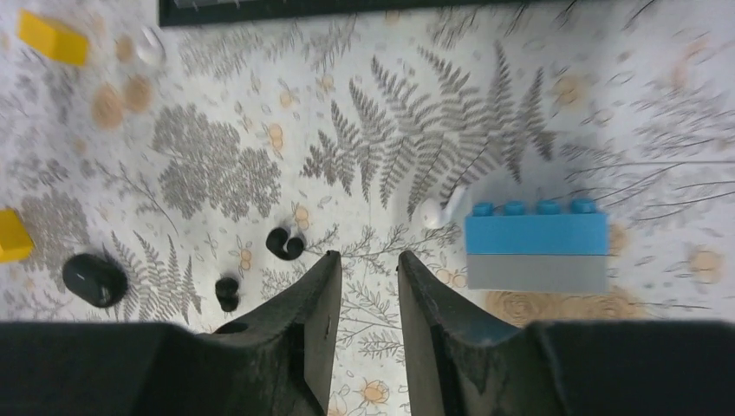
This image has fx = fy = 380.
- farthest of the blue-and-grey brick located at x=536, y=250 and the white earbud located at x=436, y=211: The white earbud.
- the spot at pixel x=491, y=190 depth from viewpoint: 8.4 inches.
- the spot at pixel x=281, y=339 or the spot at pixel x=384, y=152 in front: The spot at pixel x=281, y=339.
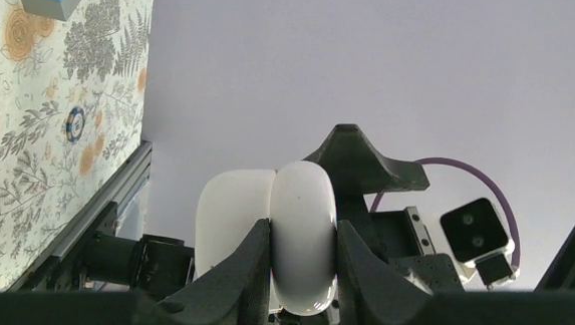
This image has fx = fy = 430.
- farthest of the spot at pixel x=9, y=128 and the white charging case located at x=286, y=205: The spot at pixel x=9, y=128.
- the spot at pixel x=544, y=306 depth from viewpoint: 1.3 inches.
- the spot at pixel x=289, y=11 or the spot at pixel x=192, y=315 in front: The spot at pixel x=192, y=315.
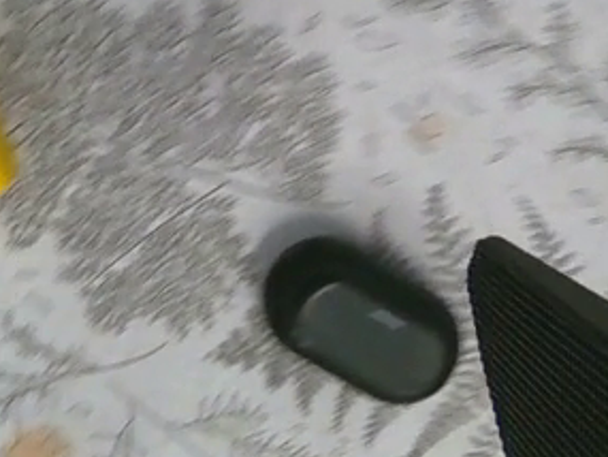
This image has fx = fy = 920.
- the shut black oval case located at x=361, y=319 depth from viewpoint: 10.8 inches.
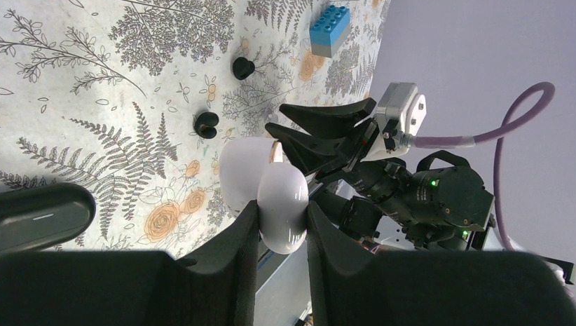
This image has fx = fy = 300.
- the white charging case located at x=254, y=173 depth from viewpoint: 5.5 inches.
